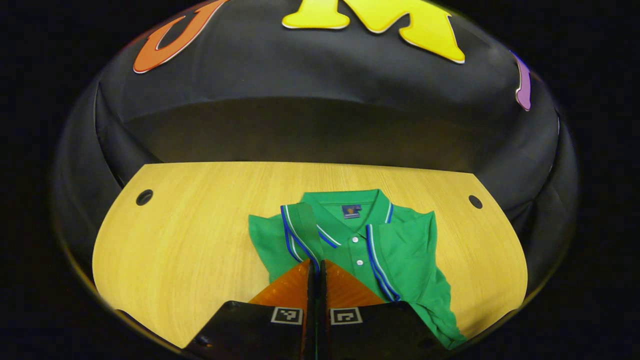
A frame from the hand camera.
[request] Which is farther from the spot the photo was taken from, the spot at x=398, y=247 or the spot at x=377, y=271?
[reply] the spot at x=398, y=247
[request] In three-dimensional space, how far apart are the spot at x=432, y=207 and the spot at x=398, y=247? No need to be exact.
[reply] 165 millimetres
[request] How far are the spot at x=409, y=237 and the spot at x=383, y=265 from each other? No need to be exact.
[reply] 76 millimetres
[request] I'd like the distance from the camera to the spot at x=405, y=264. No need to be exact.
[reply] 180 millimetres
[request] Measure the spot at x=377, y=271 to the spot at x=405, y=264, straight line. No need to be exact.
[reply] 51 millimetres
